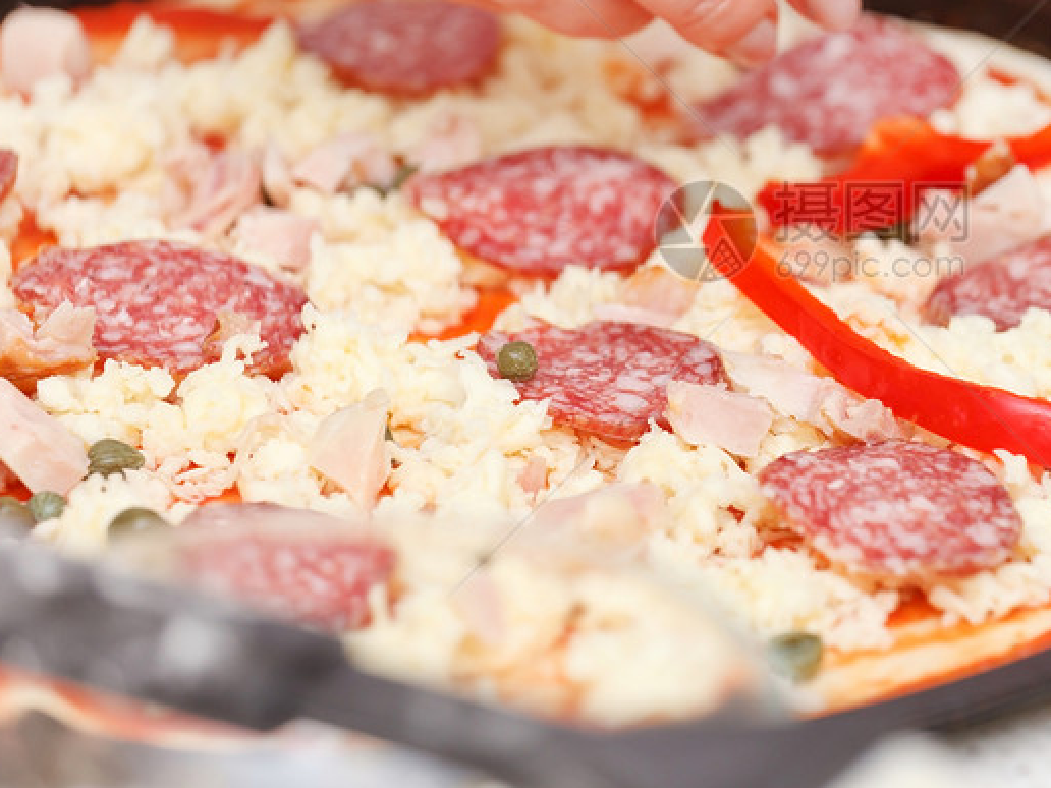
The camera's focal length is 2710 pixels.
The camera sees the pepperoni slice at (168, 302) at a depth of 464 mm.
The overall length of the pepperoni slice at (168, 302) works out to 50 mm.
